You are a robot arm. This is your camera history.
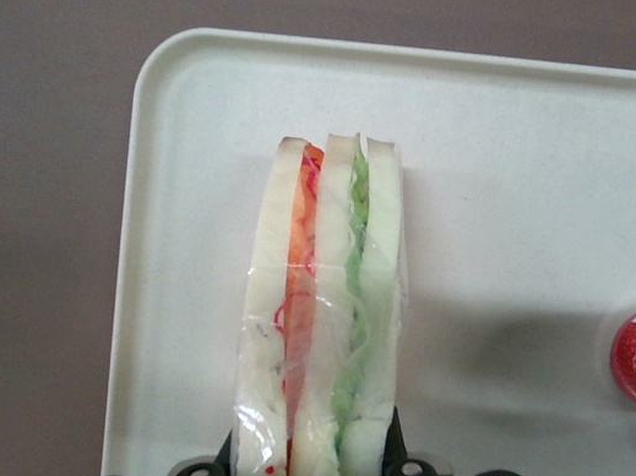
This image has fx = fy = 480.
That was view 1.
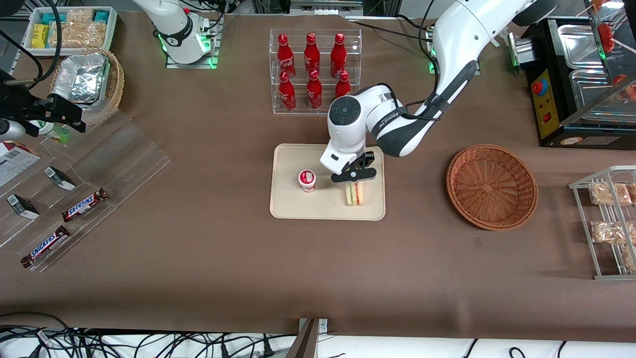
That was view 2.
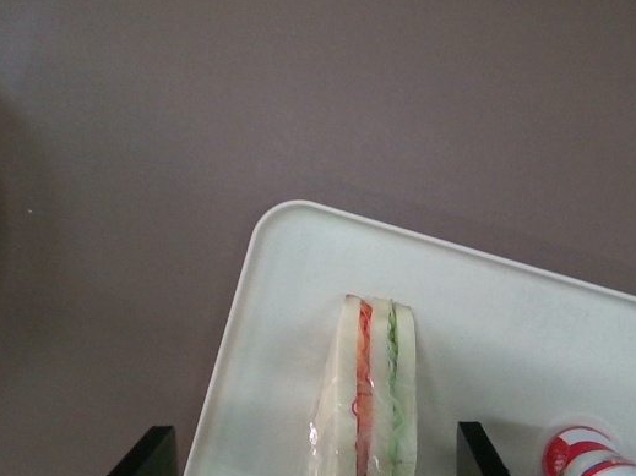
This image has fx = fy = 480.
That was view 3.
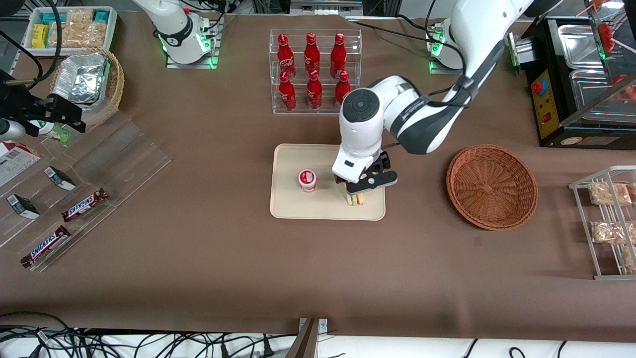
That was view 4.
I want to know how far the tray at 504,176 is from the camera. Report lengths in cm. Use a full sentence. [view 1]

The tray at 504,176 is at a depth of 19.8 cm.

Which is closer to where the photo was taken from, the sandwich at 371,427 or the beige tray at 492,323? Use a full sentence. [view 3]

Looking at the sandwich at 371,427 and the beige tray at 492,323, the camera sits closer to the sandwich.

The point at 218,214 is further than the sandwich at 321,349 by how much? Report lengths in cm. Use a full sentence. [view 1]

The camera's distance to the point at 218,214 is greater than its distance to the sandwich at 321,349 by 10.3 cm.

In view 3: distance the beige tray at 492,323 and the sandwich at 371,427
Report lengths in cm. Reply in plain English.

Straight-line distance, the beige tray at 492,323 to the sandwich at 371,427: 11.1 cm.

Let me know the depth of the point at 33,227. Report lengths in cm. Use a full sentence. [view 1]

The point at 33,227 lies at roughly 24.5 cm from the camera.

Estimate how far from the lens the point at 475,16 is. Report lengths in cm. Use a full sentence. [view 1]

The distance from the camera to the point at 475,16 is 20.0 cm.

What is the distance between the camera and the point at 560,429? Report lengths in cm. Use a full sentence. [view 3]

The depth of the point at 560,429 is 29.1 cm.

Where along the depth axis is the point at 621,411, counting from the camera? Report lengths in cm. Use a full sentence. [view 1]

Relative to the camera, the point at 621,411 sits at a depth of 19.2 cm.

